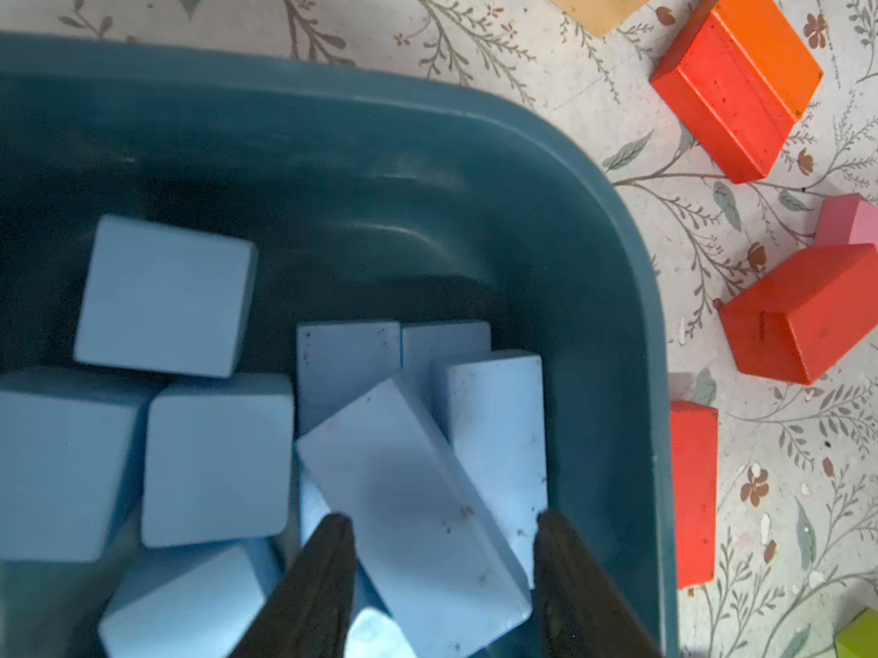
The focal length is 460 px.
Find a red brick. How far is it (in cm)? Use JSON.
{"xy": [718, 95], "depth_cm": 17.0}
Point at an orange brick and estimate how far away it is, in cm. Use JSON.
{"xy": [768, 46], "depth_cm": 17.7}
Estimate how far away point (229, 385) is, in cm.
10.4
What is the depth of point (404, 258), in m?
0.143
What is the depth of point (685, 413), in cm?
16.7
